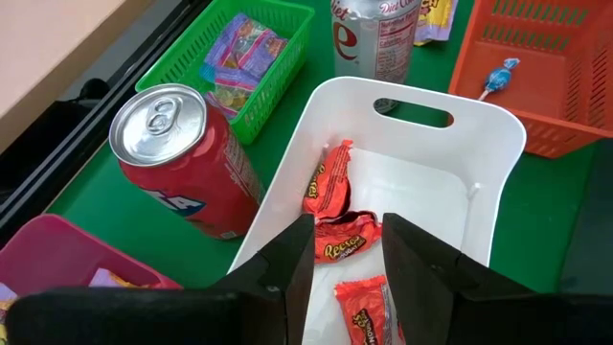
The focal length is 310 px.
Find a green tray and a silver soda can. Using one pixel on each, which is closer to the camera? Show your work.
Green tray: at (285, 17), depth ≈ 31.6 cm
Silver soda can: at (374, 23), depth ≈ 20.8 cm
Comparison: 20.8 < 31.6
Closer to the camera: silver soda can
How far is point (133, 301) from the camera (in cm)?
3.5
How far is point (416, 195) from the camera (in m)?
0.26
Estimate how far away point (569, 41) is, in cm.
29.3
